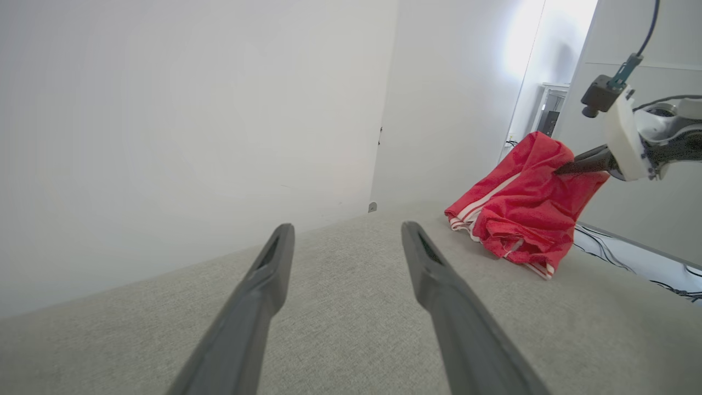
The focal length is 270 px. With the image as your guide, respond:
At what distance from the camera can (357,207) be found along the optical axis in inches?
27.83

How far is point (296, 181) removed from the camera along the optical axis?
54.7cm

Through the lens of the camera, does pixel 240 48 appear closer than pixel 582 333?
No

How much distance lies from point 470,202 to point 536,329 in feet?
0.829

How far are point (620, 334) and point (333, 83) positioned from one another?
0.535 metres

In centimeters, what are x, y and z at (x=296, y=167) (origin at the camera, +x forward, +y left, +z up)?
(53.6, 10.8, 3.9)

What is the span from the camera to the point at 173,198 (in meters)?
0.399

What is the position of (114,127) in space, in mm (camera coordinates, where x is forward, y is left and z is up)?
(326, 297, 73)

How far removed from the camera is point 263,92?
1.458ft

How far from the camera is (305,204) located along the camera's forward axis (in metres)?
0.580

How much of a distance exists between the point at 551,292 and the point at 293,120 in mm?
454

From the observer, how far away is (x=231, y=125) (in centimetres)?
42.7

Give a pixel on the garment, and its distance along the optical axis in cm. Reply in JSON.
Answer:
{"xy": [521, 214], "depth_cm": 39.9}

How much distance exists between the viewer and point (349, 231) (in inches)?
14.41

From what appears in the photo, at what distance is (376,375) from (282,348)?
72 millimetres

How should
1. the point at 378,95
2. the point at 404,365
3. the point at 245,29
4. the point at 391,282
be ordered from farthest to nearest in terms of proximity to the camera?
the point at 378,95 → the point at 245,29 → the point at 391,282 → the point at 404,365

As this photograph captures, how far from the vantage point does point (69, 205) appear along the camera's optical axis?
31.6 cm

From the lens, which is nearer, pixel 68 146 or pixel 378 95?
pixel 68 146
